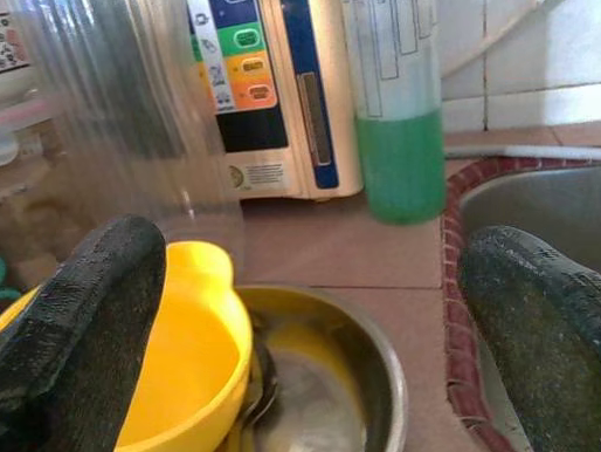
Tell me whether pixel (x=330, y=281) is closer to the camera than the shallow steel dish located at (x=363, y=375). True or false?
False.

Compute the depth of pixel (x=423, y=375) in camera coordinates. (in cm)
Close to 22.9 cm.

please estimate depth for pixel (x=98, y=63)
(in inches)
Depth: 9.6 in.

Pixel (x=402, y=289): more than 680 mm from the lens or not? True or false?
False.

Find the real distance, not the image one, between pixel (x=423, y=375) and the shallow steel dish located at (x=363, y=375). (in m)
Looks like 0.037 m.

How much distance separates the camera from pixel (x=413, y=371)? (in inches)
I'd estimate 9.1 in.

